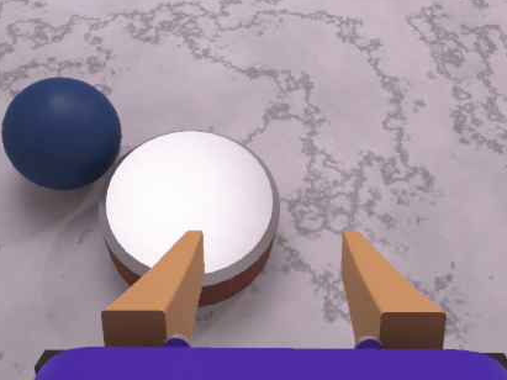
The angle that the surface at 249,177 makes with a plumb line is 90 deg.
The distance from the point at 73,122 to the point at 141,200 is 4.7 cm.
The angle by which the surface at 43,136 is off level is 38 deg.
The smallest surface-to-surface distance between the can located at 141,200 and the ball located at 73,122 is 0.6 cm.
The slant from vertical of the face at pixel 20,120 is 54 deg.
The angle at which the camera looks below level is 59 deg.
